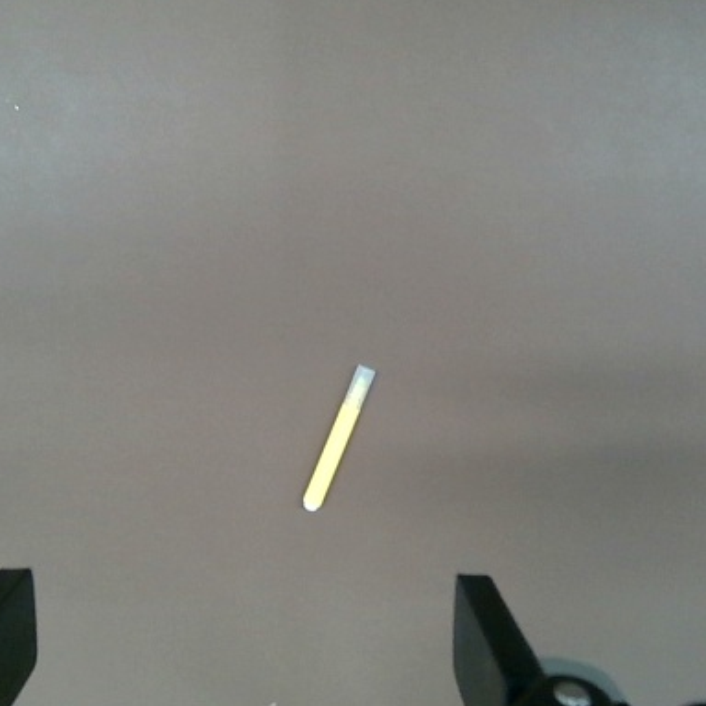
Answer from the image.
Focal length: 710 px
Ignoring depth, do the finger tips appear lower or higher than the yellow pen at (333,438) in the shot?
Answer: Lower.
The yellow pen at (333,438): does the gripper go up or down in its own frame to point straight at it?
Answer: Down.
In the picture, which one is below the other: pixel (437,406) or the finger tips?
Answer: The finger tips.
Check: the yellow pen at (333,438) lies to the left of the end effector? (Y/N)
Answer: N.
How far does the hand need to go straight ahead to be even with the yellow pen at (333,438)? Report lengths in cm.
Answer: Roughly 43.7 centimeters.
